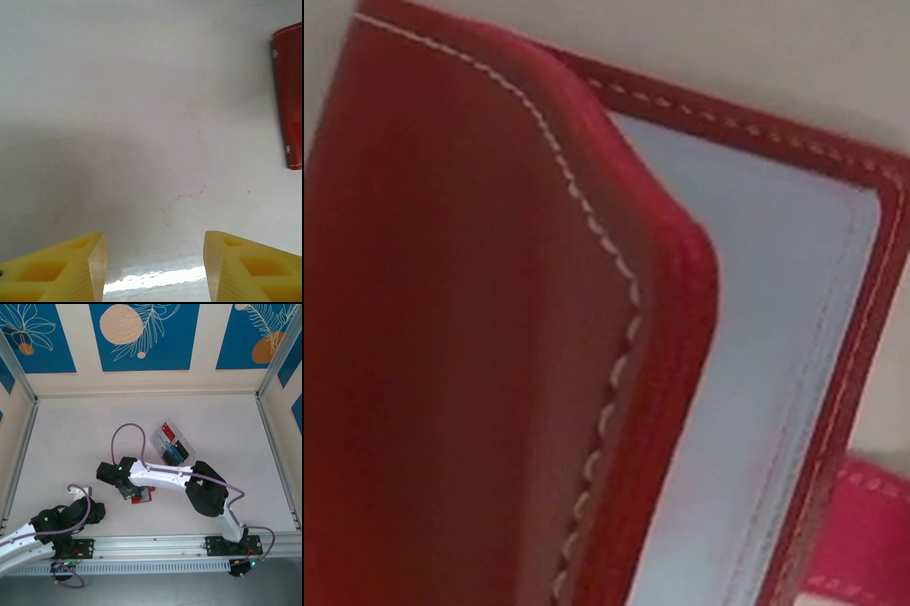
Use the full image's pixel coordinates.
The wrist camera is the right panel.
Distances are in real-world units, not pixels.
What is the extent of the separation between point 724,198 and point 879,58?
2.8 centimetres

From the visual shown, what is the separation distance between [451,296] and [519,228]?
0.015 m

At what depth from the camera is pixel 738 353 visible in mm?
146

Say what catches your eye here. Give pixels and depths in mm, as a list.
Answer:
- holder (454, 358): 117 mm

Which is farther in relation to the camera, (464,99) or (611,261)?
(464,99)

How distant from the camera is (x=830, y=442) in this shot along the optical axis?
0.153m

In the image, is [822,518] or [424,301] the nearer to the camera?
[424,301]

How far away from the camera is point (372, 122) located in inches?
4.84

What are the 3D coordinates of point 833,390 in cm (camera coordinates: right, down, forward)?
(3.1, 1.2, 15.1)

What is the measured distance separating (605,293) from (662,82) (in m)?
0.063

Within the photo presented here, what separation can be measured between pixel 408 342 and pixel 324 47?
36 millimetres

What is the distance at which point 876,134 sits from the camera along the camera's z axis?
0.481ft

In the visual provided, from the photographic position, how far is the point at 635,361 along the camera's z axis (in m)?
0.071

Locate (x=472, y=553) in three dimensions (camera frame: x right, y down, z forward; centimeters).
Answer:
(-1.4, 2.5, 10.7)

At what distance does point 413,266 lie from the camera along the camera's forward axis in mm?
122

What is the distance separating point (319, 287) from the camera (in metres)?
0.125

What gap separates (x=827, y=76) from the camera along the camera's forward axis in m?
0.143

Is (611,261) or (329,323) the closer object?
(611,261)
